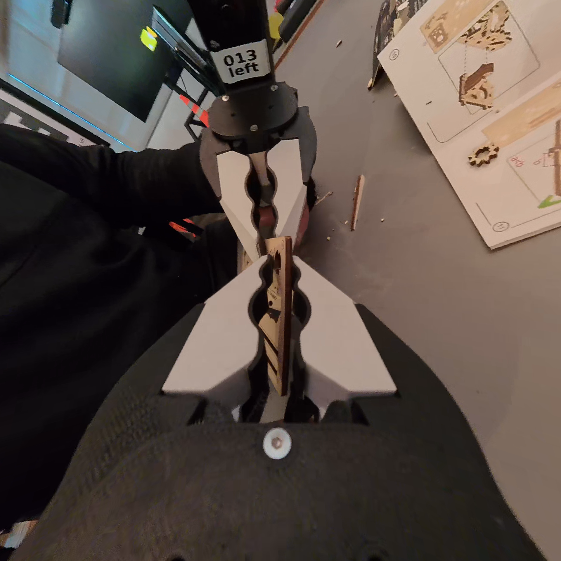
Input: Which of the spot at pixel <256, 91> or the spot at pixel <157, 401> is the shorter distance from the camera?
Output: It looks like the spot at pixel <157, 401> is nearer.
Input: How far back from the lens is the spot at pixel <255, 302>?
Output: Depth: 98 mm.
Input: Estimate the camera's range to the spot at pixel <430, 178>.
Output: Close to 170 mm.
Input: How far does the camera sit from the spot at pixel <345, 65>?
Output: 314 mm, roughly.
Input: Camera distance of the spot at pixel <463, 69>?
Output: About 152 mm.
